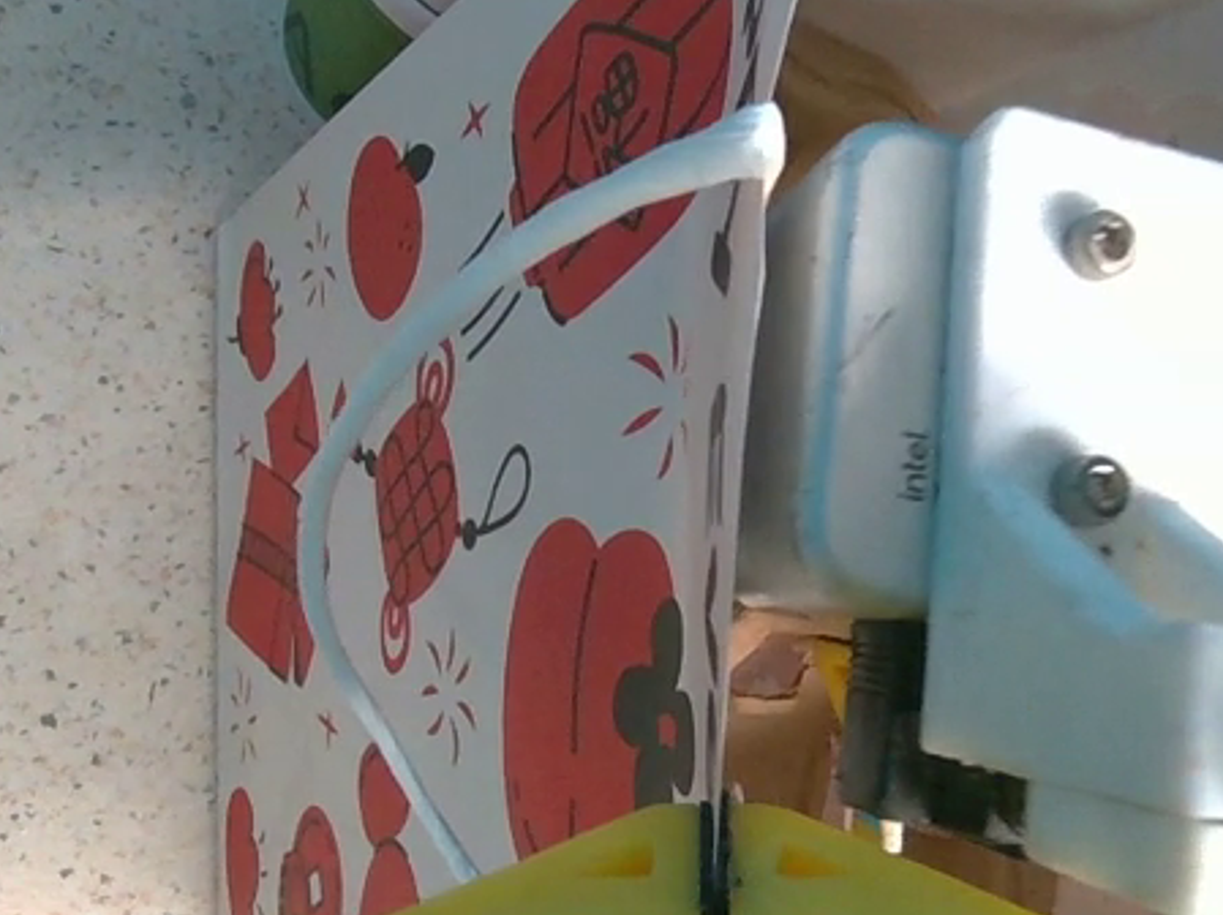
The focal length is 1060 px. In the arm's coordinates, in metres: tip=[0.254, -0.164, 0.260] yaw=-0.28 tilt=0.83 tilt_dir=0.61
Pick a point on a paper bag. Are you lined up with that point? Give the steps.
Paper bag: pixel (513, 526)
Going straight down, the gripper lands at: (483, 781)
Gap right in the image ≈ 0.001 m
Gap up in the image ≈ 0.033 m
Image right, in the arm's axes = (cos(yaw), sin(yaw)) = (cos(-0.28), sin(-0.28)) = (0.961, -0.276)
Image up, in the arm's axes = (-sin(yaw), cos(yaw)) = (0.276, 0.961)
Move = gap right · image right + gap up · image up = 0.001 · (0.961, -0.276) + 0.033 · (0.276, 0.961) = (0.010, 0.031) m
Goal = tip + move = (0.254, -0.164) + (0.010, 0.031) = (0.264, -0.133) m
Distance to move = √(0.010² + 0.031²) = 0.033 m
Lined up (within 0.02 m)? 0.033 ≥ 0.02, so no
